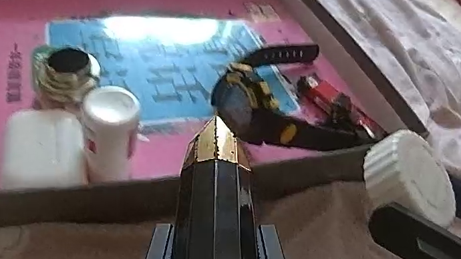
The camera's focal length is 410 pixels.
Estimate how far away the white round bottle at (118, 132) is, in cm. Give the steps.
Actual size ~ 2.5 cm
Edges: (84, 136), (138, 131)
Apparent size = sqrt((138 - 84)**2 + (136 - 131)**2) = 54 px
Distance from the camera = focal length * actual size / apparent size = 410 * 2.5 / 54 = 19.0 cm
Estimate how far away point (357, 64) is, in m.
0.319
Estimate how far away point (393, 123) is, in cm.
28.6
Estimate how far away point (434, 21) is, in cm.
52.6
